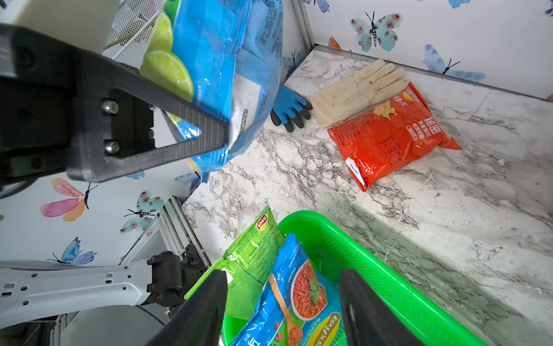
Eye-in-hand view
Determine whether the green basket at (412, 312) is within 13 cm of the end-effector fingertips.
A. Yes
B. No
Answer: B
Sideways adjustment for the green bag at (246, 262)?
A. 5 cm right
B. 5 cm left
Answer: B
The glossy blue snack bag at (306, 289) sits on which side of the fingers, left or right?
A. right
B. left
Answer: A
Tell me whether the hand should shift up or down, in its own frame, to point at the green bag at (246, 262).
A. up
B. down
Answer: B
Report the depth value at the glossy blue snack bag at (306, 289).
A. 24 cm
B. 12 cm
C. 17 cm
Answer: A
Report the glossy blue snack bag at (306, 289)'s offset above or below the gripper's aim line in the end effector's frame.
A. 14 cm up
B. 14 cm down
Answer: B
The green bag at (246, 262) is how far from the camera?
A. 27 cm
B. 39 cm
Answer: A
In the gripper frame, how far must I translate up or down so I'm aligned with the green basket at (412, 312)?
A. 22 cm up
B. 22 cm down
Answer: B
